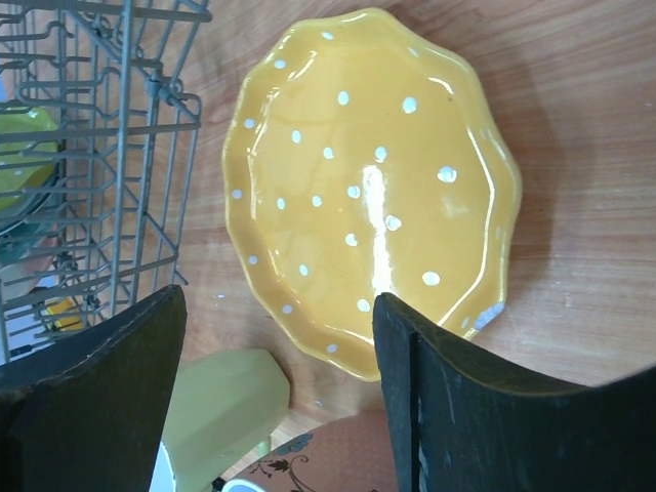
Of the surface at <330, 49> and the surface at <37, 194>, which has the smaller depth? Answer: The surface at <330, 49>.
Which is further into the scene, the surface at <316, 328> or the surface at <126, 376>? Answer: The surface at <316, 328>.
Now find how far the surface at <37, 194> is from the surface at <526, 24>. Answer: Roughly 0.451 m.
